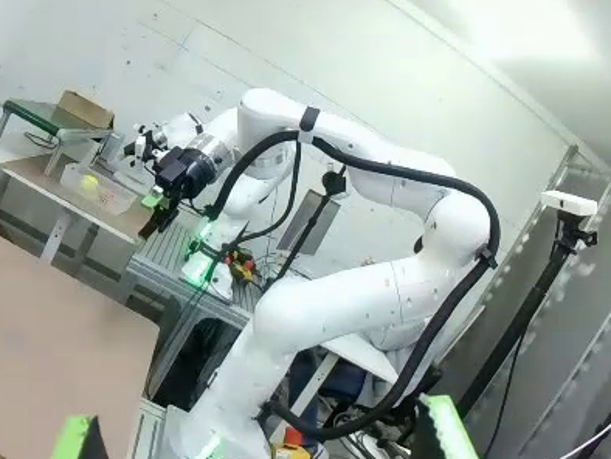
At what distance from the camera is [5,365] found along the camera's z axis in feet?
2.053

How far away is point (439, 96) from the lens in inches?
121.79

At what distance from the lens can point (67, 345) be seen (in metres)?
0.762

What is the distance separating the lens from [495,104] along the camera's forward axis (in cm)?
317.6

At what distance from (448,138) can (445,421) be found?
3.184 metres

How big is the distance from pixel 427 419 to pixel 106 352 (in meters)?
0.781

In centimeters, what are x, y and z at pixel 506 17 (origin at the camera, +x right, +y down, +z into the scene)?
(102.7, -107.1, 259.5)

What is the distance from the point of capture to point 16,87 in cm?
257.9

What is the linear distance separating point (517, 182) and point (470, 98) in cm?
59.8

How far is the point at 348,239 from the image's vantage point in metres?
3.032

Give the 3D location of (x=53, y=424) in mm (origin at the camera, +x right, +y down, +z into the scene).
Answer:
(-299, 232, 596)

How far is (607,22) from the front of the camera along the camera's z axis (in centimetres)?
209.9

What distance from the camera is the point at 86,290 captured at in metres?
0.955

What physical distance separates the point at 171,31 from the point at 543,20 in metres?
1.847

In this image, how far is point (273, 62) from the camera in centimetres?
286.1

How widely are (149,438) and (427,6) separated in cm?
284.7

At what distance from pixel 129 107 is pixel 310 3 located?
1.099 metres

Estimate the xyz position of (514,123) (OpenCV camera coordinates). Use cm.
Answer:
(127.1, -65.1, 322.8)
